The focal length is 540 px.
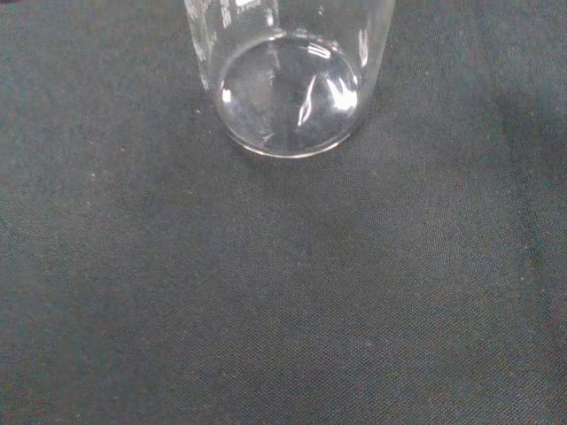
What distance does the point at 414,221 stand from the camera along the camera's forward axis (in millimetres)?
194

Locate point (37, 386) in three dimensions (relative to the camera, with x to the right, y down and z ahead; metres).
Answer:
(-0.078, 0.054, 0.171)

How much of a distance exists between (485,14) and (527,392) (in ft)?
0.518

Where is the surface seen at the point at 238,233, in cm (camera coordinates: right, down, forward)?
(-1.7, 0.7, 19.3)

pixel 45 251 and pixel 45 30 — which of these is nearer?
pixel 45 251

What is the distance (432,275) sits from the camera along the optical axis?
0.185m

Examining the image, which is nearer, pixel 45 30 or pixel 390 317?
pixel 390 317

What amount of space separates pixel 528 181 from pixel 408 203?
0.149ft

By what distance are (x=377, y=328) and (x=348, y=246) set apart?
3.0 centimetres

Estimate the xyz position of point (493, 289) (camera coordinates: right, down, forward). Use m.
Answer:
(0.070, 0.026, 0.183)

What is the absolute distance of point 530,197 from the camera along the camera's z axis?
0.651ft

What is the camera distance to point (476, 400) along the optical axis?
0.168 metres

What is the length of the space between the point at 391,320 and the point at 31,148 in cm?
14.9

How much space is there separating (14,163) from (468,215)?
17.0 centimetres

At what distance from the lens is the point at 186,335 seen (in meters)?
0.177

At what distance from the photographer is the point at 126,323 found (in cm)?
17.9

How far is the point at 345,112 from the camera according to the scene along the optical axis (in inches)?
8.07

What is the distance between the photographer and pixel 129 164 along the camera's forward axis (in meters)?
0.206

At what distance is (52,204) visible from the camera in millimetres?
199

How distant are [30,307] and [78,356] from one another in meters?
0.025
